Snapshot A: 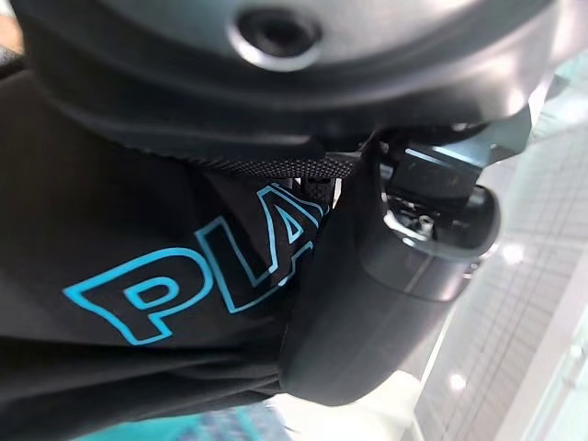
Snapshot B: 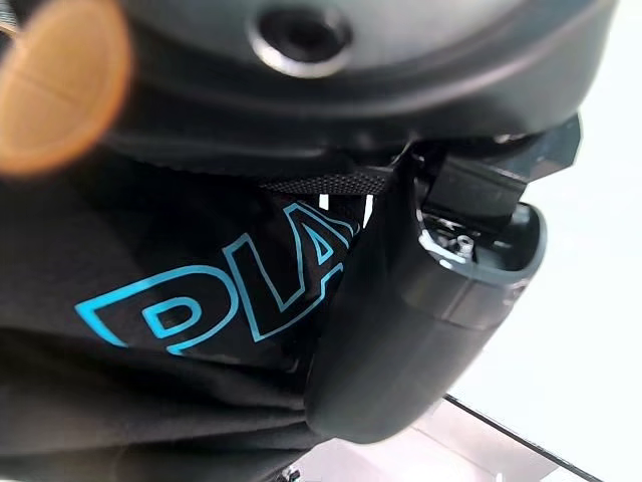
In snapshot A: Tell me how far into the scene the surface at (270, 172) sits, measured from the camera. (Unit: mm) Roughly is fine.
89 mm
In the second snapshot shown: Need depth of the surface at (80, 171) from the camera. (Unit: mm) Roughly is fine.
62 mm
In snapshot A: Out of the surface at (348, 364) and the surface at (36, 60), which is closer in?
The surface at (36, 60)
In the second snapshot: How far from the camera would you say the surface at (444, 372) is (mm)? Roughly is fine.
80 mm
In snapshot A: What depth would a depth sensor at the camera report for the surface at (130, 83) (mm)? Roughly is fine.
51 mm
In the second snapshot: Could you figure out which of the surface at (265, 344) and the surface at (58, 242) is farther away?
The surface at (265, 344)
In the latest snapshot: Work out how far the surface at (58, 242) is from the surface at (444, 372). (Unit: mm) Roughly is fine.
95 mm
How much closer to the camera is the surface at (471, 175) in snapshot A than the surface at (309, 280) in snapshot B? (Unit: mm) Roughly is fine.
27 mm
